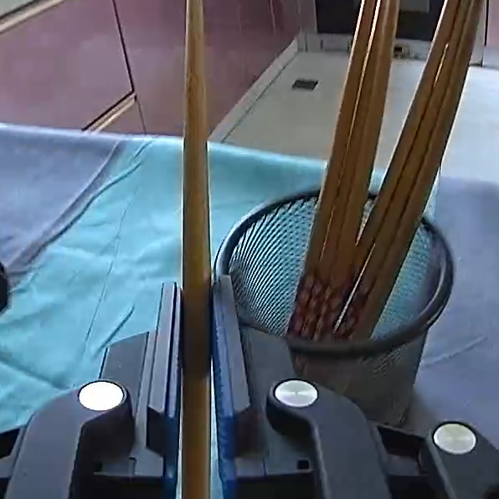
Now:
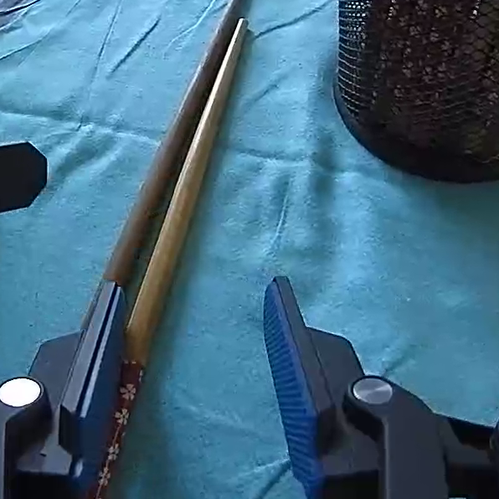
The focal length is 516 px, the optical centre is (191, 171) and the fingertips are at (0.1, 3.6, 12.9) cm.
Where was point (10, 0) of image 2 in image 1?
[21, 259]
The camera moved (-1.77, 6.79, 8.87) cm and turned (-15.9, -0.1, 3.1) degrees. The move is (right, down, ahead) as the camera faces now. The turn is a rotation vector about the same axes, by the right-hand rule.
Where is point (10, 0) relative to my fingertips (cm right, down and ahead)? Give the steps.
Match in image 1: (21, 259)
Lens distortion: too large to triangulate
Estimated depth ≈ 27.2 cm
Right of the camera ≈ -10.4 cm
Down from the camera ≈ -9.8 cm
From the fingertips = (right, down, depth) − fingertips = (-10.4, -9.8, 27.2) − (0.1, 3.6, 12.9) = (-10.5, -13.4, 14.3) cm
Between the fingers? no
